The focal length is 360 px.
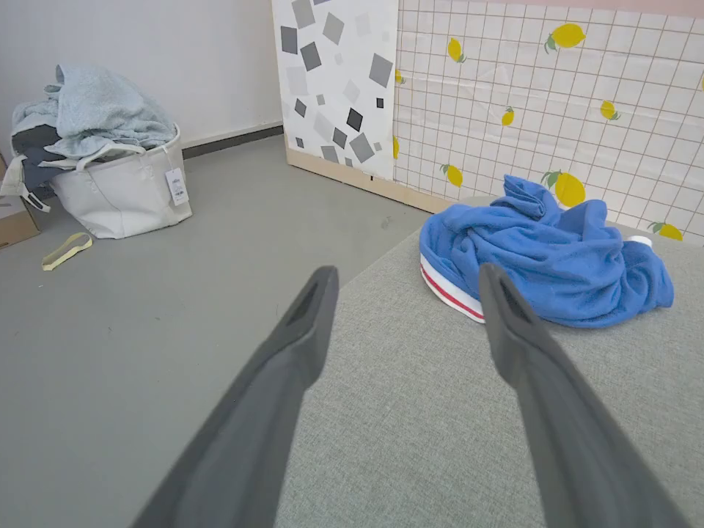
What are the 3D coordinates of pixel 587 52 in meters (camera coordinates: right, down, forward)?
(0.504, -0.458, 0.707)

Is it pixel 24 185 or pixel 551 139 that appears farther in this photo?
pixel 24 185

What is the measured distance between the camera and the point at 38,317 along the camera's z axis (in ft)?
2.875

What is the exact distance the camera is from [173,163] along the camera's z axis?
1117 millimetres

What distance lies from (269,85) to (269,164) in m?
0.450

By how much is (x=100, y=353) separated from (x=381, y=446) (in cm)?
77.4

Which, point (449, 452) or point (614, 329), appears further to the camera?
point (614, 329)

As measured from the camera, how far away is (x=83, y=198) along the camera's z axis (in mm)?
1058

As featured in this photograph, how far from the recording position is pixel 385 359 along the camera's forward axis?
0.273 meters

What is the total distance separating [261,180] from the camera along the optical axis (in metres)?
1.468

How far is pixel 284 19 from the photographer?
1.198 meters

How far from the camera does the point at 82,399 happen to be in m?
0.698

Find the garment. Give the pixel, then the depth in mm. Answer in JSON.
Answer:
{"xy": [550, 259], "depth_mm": 263}

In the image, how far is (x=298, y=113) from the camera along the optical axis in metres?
1.358

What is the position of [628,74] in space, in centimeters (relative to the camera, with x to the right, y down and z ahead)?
(57.7, -39.8, 67.5)

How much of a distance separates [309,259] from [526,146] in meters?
0.649

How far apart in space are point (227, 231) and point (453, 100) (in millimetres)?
769

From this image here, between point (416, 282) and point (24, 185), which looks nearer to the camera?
point (416, 282)
